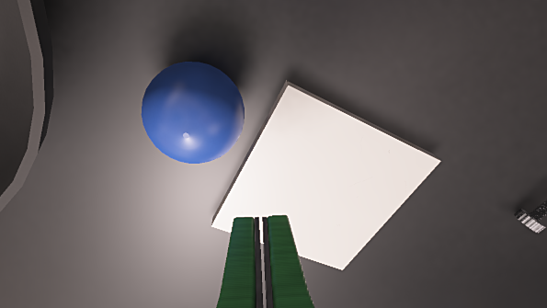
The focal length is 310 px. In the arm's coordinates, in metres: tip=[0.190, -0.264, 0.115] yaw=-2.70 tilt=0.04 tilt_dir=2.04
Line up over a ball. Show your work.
Ball: at (192, 112)
Going straight down, the gripper lands at: (257, 162)
Gap right in the image ≈ -0.021 m
Gap up in the image ≈ 0.039 m
Image right, in the arm's axes = (cos(yaw), sin(yaw)) = (cos(-2.70), sin(-2.70)) = (-0.904, -0.427)
Image up, in the arm's axes = (-sin(yaw), cos(yaw)) = (0.427, -0.904)
Move = gap right * image right + gap up * image up = -0.021 * (-0.904, -0.427) + 0.039 * (0.427, -0.904) = (0.036, -0.026) m
Goal = tip + move = (0.190, -0.264) + (0.036, -0.026) = (0.226, -0.290) m
Length of the move = sqrt(0.036^2 + (-0.026)^2) = 0.044 m
Lined up to begin with (within 0.02 m)? 0.044 >= 0.02, so no
